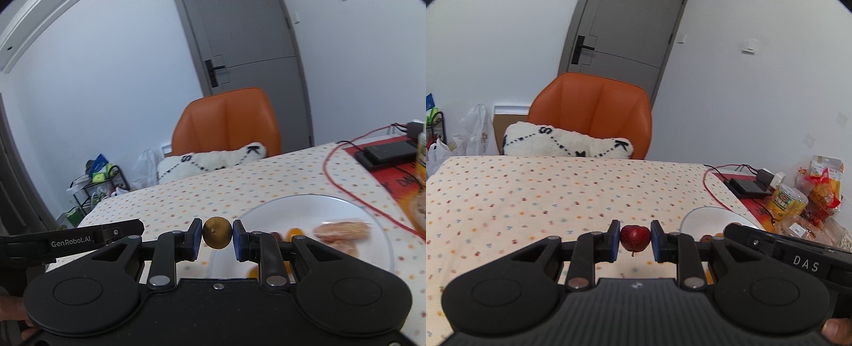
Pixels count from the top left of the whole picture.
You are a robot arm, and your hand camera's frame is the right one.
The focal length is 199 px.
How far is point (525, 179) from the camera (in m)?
0.318
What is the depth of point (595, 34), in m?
1.190
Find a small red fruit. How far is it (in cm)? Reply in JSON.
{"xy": [635, 238], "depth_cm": 13.2}
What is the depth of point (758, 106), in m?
0.844
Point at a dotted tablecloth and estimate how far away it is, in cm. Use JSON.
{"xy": [532, 192], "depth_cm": 29.9}
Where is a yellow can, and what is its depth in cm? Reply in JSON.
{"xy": [788, 200], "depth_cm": 41.8}
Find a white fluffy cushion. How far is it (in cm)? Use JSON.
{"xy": [567, 143], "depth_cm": 63.5}
